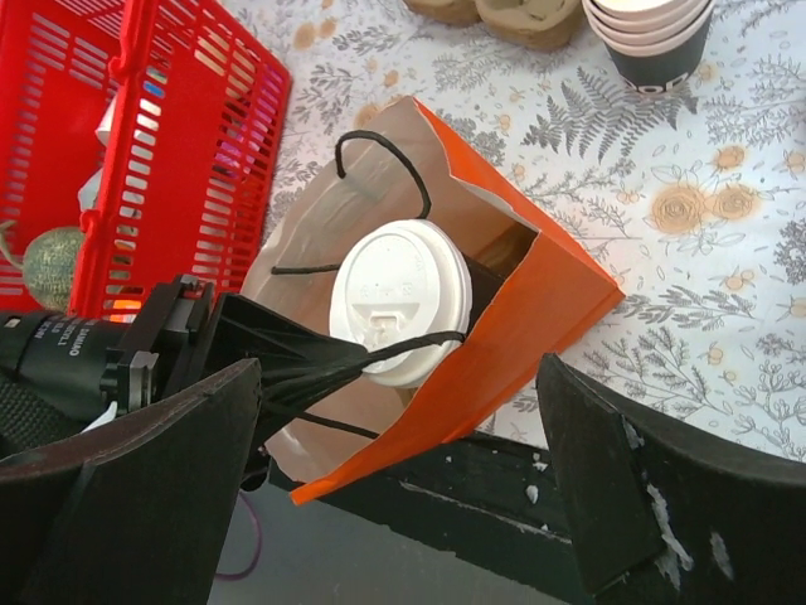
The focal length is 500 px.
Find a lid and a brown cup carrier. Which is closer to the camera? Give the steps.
Lid: at (401, 289), depth ≈ 25.6 cm
Brown cup carrier: at (535, 24), depth ≈ 43.9 cm
Comparison: 25.6 < 43.9
Answer: lid
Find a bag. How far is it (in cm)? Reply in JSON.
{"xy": [556, 293], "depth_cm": 30.9}
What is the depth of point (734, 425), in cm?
39.6
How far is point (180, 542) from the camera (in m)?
0.096
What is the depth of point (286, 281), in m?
0.348
